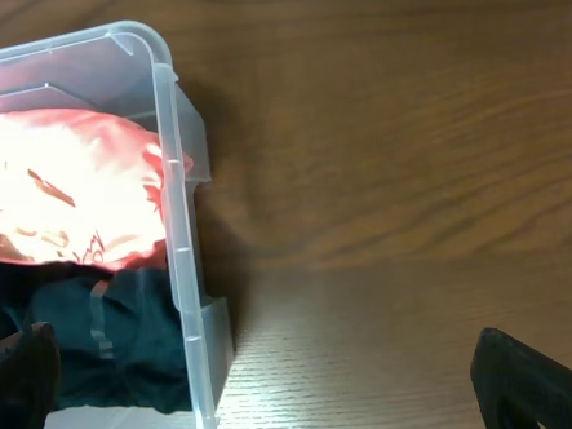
Q1. Where along the depth axis is pixel x=202, y=383, counting from the camera (millimetres)? Just the number.
A1. 235

Q2. Can you tell me which is farther away, pixel x=102, y=125 or pixel x=327, y=407?
A2. pixel x=327, y=407

Q3. Compute the depth of pixel x=380, y=172 in camera coordinates. (in millimetres) Just the number.
A3. 358

Q4. In this picture, how far from the camera is pixel x=354, y=113 (millimetres)? Just the number.
A4. 360

Q5. If you measured straight from pixel x=471, y=84 to pixel x=380, y=172 with a ruler, what would you get (millimetres)? Just the number.
A5. 103

